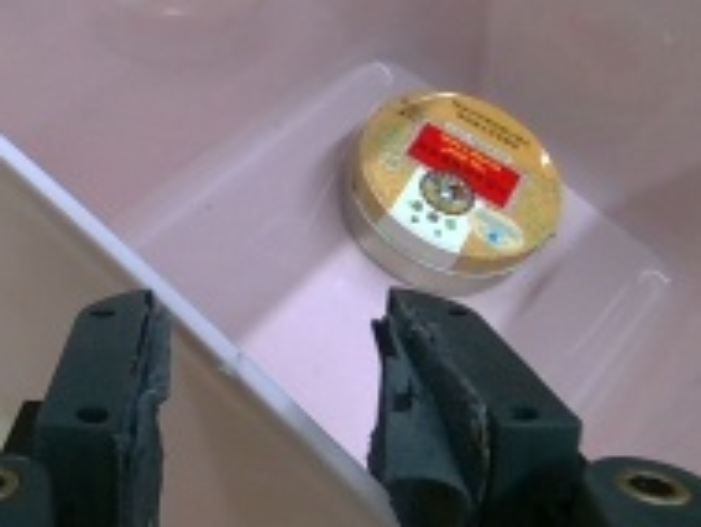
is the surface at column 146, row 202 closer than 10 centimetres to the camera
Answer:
No.
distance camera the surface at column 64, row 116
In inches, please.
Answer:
7.8 inches.
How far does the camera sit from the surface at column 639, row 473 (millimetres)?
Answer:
76 millimetres.
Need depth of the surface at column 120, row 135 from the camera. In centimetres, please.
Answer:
22.3 centimetres.
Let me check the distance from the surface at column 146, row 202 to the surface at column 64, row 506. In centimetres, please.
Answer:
19.6 centimetres.
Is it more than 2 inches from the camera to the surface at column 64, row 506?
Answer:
Yes.
